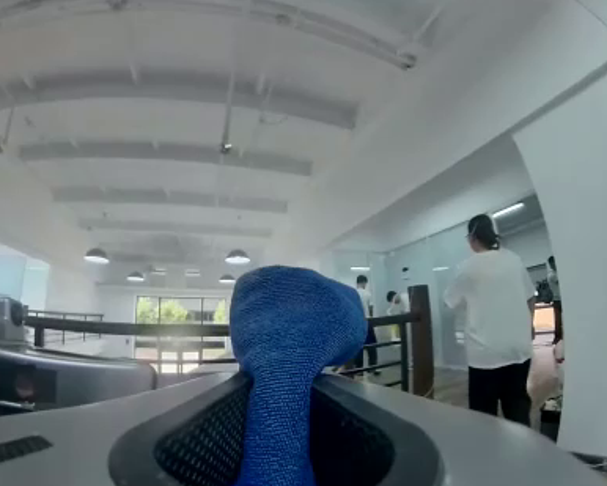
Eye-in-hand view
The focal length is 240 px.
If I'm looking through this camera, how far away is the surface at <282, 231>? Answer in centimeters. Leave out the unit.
575.0

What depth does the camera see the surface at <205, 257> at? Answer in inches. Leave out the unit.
211.4

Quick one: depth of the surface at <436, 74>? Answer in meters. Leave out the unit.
1.857

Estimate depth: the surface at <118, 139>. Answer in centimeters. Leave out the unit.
283.8

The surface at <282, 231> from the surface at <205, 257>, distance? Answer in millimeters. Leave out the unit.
1955

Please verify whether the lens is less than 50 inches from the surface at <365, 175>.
no

